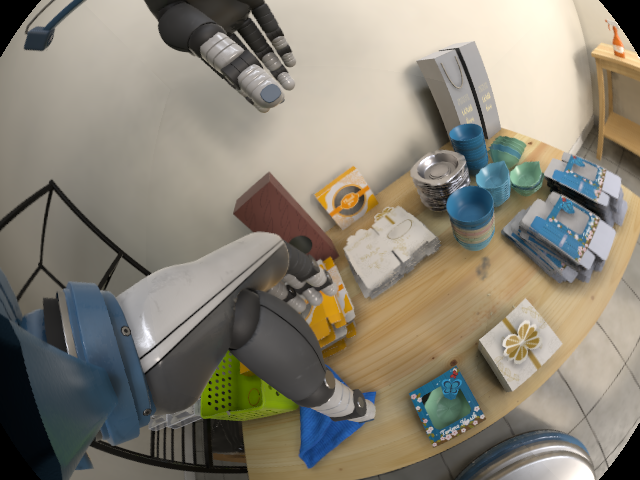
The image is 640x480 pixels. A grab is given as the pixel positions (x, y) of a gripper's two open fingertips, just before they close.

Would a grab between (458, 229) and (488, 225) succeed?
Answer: No

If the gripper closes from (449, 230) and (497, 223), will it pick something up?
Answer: Yes

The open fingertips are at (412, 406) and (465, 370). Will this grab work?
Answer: Yes

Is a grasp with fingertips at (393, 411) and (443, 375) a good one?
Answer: No

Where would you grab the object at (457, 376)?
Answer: [[419, 421], [476, 389]]

